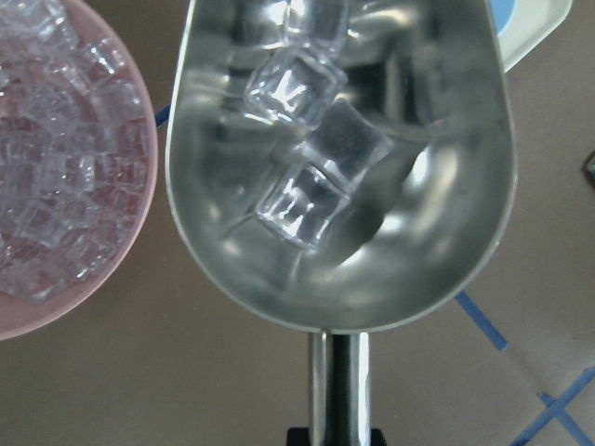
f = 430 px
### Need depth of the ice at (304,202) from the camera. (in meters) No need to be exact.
0.13

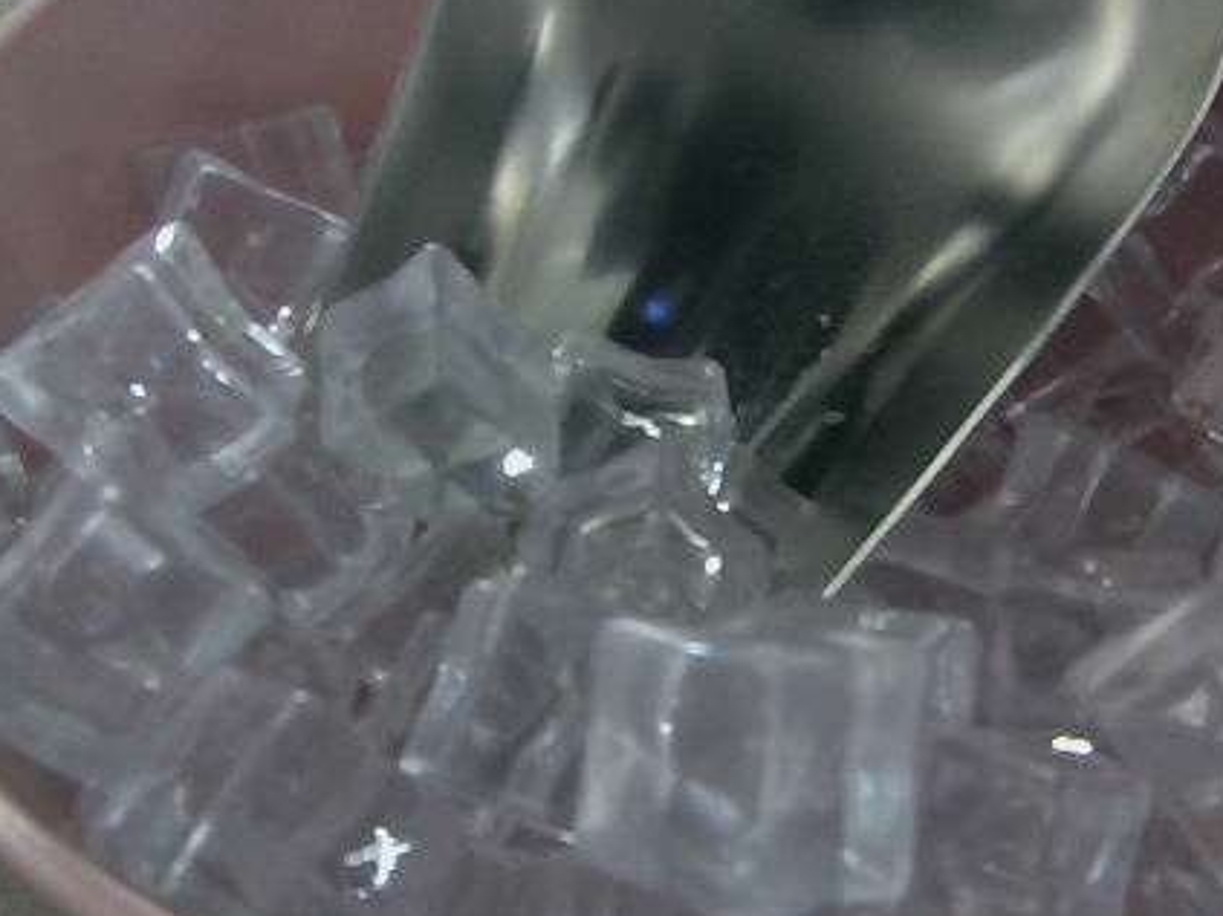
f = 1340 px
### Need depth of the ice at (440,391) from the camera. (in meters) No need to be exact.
0.17

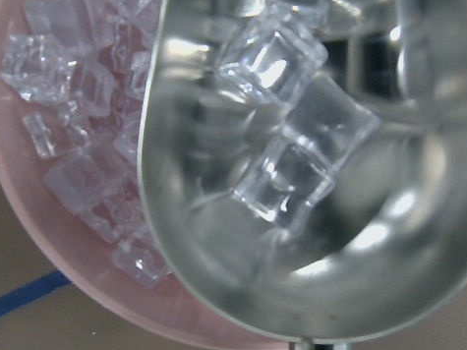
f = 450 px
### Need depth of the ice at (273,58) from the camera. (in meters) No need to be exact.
0.14

